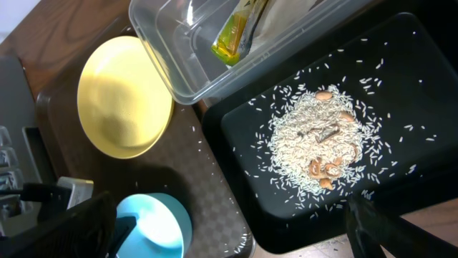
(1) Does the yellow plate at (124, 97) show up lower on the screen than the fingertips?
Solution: No.
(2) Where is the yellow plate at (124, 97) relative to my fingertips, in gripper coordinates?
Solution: Move 16.6 centimeters left, 3.9 centimeters down and 28.5 centimeters forward.
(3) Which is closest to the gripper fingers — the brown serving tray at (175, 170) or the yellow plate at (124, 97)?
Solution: That would be the brown serving tray.
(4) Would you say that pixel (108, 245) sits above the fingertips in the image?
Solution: No.
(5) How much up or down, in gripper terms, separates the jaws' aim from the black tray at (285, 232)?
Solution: Around 16.4 centimeters down, I think.
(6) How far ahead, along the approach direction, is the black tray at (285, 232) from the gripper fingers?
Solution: Roughly 13.5 centimeters ahead of the tips.
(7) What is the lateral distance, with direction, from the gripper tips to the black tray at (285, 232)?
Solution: 7.1 centimeters right or so.
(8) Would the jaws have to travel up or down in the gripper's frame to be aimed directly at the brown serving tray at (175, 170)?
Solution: Shift down.
